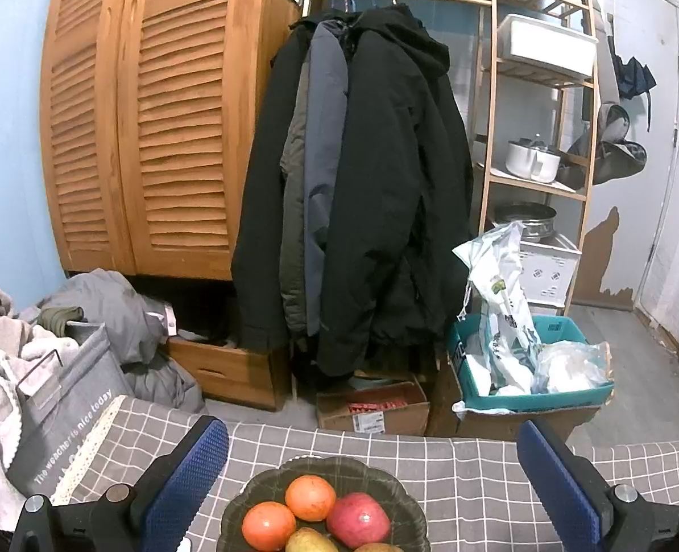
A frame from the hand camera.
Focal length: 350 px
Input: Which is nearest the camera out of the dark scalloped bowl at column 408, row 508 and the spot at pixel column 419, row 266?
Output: The dark scalloped bowl at column 408, row 508
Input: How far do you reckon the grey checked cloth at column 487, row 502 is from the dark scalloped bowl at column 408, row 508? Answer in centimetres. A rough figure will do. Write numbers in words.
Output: Eleven centimetres
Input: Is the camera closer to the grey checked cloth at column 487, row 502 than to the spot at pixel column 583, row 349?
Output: Yes
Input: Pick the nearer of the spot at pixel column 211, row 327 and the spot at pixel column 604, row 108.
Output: The spot at pixel column 604, row 108
